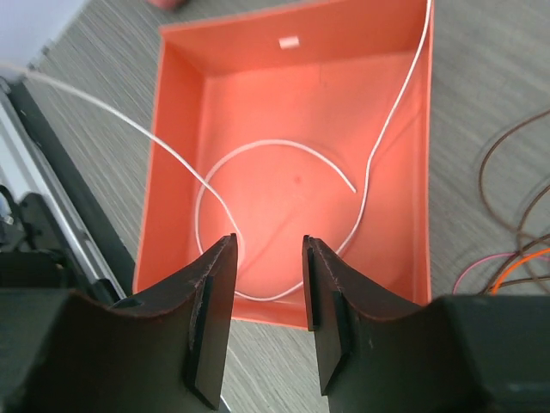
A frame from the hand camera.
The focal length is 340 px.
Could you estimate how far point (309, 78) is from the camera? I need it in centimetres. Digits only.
26.8
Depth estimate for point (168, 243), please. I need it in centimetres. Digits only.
25.5
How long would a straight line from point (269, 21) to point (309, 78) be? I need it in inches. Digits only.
2.4
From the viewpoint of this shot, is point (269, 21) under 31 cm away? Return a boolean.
true
